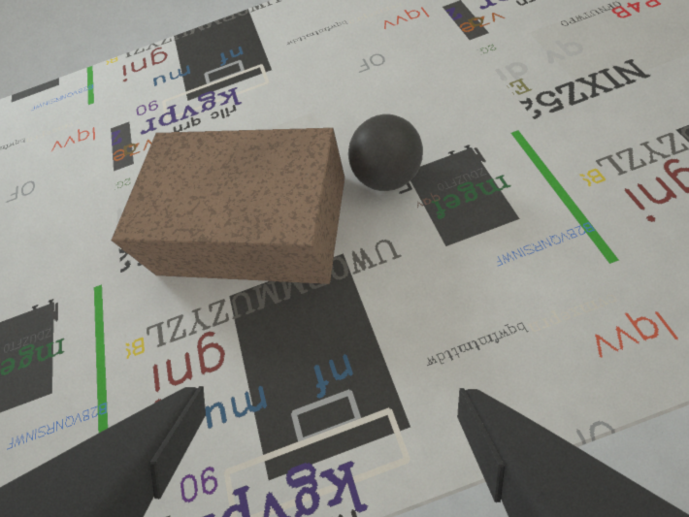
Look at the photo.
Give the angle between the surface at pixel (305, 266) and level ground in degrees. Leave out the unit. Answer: 90
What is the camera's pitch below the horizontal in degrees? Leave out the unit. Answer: 61
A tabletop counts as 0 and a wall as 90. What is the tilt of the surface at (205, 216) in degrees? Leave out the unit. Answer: 0
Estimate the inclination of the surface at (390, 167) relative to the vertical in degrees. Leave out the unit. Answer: 27
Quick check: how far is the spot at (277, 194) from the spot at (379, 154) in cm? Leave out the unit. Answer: 7.7
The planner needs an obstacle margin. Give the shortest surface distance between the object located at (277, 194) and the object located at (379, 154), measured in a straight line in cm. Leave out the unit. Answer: 0.7
